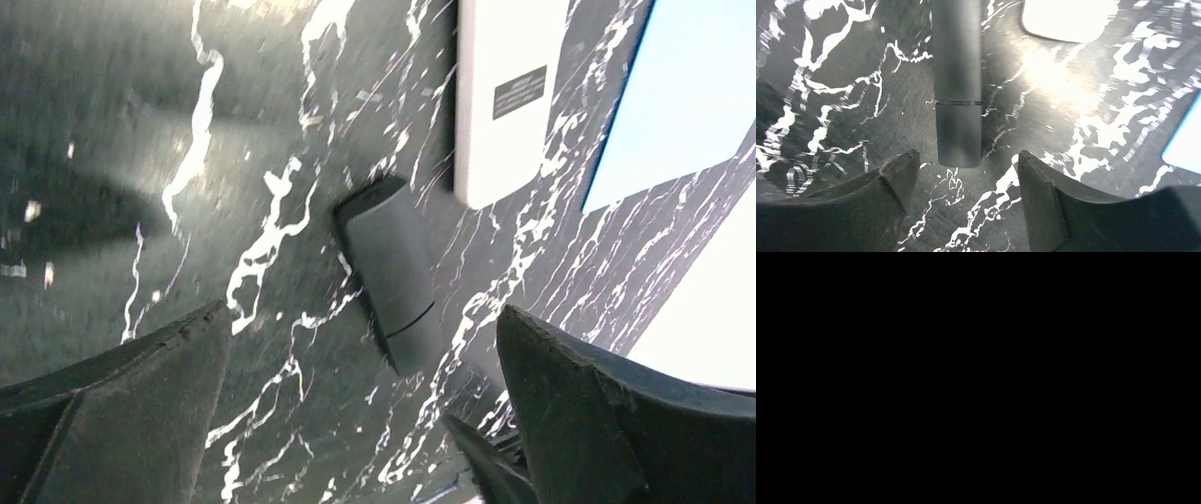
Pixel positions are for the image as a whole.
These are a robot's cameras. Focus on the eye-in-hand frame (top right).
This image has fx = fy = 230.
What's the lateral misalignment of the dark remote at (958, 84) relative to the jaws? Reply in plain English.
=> With respect to the gripper tips, the lateral displacement of the dark remote at (958, 84) is 0.8 cm left.
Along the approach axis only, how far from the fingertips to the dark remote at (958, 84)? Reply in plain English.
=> The fingertips would come level with the dark remote at (958, 84) after a forward move of 6.0 cm.
